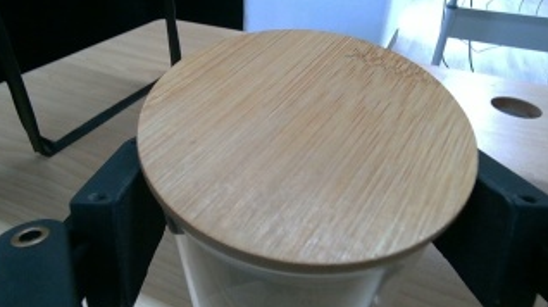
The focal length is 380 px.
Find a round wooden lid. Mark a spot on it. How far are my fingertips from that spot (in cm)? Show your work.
Where the fingertips would meet: pixel (288, 153), depth: about 11.2 cm
Round wooden lid: pixel (309, 156), depth: about 6.2 cm
Forward = object depth - fingertip depth = 6.2 - 11.2 = -5.0 cm
Right of the fingertips: about 0.0 cm
Down from the fingertips: about -0.3 cm
Straight-line distance = sqrt(forward^2 + right^2 + down^2) = sqrt((-5.0)^2 + 0.0^2 + (-0.3)^2) = 5.0 cm
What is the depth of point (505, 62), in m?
2.205
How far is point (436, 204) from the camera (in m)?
0.057
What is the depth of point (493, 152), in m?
0.341
